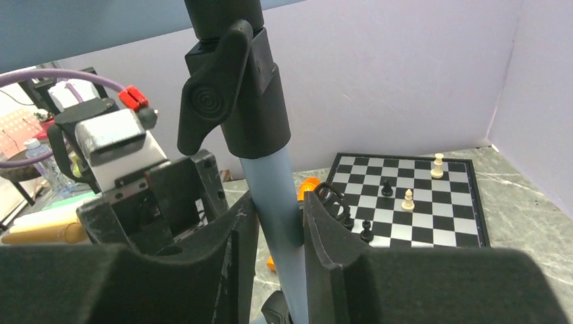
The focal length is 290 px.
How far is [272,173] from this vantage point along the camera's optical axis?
117 mm

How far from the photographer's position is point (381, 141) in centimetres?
77.2

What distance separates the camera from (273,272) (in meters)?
0.537

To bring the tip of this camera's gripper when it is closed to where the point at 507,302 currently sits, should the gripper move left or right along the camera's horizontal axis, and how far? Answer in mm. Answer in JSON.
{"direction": "right", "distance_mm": 28}

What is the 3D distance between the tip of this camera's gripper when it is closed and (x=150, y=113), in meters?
0.151

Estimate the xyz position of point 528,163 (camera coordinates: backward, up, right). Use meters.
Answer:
(-0.625, -0.007, 0.511)

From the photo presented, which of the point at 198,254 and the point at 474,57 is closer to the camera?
the point at 198,254

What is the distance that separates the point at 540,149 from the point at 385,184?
0.317 meters

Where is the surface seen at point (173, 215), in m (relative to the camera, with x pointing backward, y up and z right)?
(-0.280, -0.053, -0.113)

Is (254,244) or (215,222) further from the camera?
(254,244)

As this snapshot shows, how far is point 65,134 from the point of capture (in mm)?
264

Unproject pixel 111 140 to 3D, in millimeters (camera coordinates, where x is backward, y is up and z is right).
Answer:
(-216, 15, -134)

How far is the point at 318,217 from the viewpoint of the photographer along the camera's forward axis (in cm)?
10.4

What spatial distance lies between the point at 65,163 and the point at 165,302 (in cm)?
31.2

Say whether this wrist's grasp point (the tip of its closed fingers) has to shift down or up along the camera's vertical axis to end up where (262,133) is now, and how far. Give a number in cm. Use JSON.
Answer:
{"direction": "up", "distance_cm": 2.9}

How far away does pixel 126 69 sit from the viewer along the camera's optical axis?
664 mm

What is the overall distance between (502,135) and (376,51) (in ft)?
1.230

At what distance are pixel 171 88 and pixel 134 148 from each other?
49.6 centimetres

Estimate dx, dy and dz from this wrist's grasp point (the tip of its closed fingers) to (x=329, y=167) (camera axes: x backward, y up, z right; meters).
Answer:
(-0.667, -0.001, 0.110)

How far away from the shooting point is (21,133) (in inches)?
85.93

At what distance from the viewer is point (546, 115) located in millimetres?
567

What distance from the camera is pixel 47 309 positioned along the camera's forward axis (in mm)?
30

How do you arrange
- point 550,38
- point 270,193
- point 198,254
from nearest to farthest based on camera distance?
point 198,254
point 270,193
point 550,38

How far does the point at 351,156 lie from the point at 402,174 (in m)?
0.140

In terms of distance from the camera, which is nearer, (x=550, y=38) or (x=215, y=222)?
(x=215, y=222)

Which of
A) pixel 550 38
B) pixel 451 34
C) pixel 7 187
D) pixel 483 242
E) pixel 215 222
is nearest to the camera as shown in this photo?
pixel 215 222

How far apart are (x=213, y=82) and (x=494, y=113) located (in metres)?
0.834
